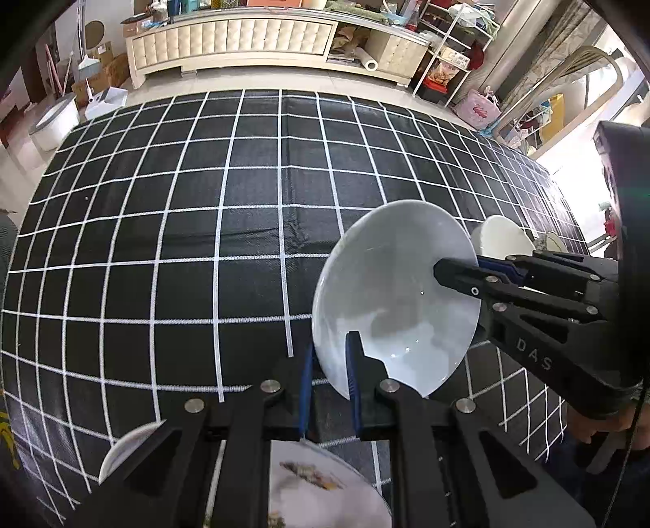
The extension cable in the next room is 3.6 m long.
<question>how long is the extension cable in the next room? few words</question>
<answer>3.6 m</answer>
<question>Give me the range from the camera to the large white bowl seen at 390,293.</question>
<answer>approx. 5.6 inches</answer>
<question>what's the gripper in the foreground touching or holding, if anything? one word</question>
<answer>bowl</answer>
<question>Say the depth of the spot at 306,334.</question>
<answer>approx. 6.3 inches</answer>
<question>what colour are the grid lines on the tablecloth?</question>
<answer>white</answer>
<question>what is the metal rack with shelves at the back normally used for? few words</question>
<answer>storing household items</answer>
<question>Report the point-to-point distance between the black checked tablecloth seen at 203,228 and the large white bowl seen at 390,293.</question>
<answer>approx. 5.5 inches</answer>
